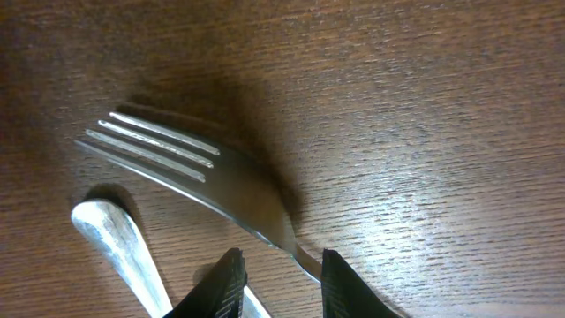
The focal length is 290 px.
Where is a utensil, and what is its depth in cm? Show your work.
Pixel: (195, 166)
Edge pixels: (201, 203), (232, 150)
Apparent size = √((232 - 201)² + (203 - 150)²) = 61 px
Real size ≈ 2.0 cm
Distance = focal length × real size / apparent size = 290 × 2.0 / 61 = 9.5 cm
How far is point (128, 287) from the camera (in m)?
0.115
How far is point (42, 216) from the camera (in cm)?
10.0
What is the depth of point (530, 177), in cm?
10.5
